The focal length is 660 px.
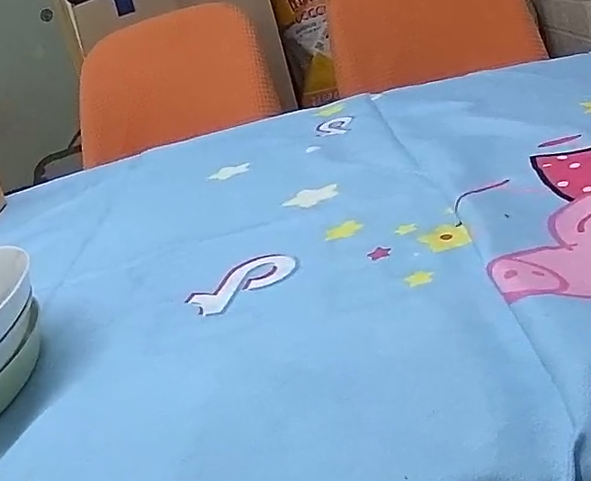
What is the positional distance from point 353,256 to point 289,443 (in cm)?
13.9

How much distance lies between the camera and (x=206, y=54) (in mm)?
1095

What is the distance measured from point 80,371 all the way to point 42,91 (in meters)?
1.526

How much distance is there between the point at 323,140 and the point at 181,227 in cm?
17.6

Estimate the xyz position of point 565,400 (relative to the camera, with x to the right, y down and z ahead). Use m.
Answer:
(0.085, 0.048, 0.194)

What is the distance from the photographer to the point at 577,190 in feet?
1.133

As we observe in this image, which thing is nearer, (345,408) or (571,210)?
(345,408)

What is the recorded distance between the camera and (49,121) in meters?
1.671

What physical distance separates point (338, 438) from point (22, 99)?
167.0 centimetres

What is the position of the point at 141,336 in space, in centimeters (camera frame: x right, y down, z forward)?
(-7.3, 4.5, 31.2)

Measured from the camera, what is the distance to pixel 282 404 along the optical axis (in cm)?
23.3

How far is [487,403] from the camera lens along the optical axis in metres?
0.206

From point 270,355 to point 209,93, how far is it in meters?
0.889

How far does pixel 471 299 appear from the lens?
268 millimetres

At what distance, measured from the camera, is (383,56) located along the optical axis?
1.097 m

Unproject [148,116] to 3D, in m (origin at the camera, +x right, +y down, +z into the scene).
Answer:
(-0.249, -0.216, 1.125)

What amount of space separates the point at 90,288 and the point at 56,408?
0.424 feet

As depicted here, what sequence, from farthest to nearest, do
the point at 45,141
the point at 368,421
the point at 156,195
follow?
the point at 45,141 > the point at 156,195 > the point at 368,421

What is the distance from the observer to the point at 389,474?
0.616 feet

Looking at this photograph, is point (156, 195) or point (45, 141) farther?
point (45, 141)

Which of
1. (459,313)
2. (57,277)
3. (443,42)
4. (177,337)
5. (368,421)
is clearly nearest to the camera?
(368,421)

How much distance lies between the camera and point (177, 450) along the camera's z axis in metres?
0.223

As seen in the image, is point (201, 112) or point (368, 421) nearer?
point (368, 421)
